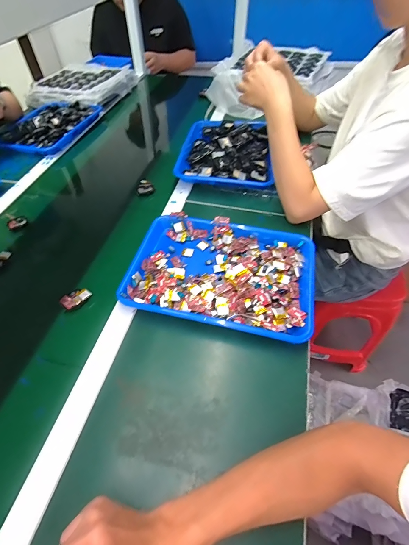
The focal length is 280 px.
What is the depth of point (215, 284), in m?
0.512
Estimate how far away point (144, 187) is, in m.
0.728
